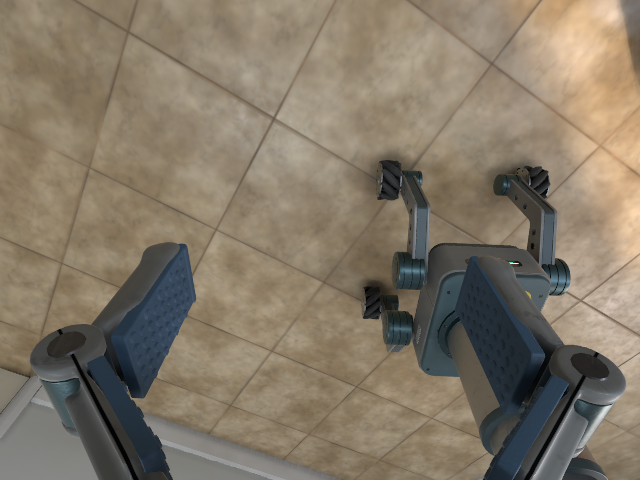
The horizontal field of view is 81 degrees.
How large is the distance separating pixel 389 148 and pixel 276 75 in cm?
35.7

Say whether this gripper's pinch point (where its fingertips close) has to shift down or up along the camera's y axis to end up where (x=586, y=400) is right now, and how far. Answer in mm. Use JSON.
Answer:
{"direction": "down", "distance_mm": 23}

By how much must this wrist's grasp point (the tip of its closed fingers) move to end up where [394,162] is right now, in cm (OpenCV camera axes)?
(19.7, -22.1, 87.3)

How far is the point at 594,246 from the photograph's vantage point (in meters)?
1.20

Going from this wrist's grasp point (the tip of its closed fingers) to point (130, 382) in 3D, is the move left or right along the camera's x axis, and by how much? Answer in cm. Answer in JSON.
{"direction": "left", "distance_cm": 5.3}

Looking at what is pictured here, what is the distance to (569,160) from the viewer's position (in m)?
1.05

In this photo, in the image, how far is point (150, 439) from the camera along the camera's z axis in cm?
7.0

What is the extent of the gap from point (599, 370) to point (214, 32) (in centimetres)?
102.9

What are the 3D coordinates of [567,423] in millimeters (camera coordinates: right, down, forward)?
(54, 40, 83)

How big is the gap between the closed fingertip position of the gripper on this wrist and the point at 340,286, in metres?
1.18

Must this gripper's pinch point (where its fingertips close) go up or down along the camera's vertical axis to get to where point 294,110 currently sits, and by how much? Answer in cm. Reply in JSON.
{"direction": "up", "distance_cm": 35.7}

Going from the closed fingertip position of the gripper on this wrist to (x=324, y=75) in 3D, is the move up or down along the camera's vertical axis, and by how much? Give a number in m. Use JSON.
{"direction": "up", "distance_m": 0.430}

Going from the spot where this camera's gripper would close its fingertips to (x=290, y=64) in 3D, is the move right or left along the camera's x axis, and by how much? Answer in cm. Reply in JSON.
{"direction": "left", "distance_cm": 7.6}

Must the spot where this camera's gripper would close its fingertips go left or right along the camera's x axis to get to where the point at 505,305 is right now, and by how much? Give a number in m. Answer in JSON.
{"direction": "right", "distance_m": 0.050}

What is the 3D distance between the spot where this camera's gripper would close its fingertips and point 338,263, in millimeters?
1120

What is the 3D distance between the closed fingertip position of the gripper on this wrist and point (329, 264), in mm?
1122

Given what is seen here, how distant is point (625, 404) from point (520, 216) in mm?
1127

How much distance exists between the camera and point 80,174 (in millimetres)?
1107

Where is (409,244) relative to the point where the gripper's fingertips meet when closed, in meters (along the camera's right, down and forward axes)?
(0.210, -0.002, 0.758)

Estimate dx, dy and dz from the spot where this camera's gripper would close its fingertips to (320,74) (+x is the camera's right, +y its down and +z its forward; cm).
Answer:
(-0.1, -43.2, 81.6)
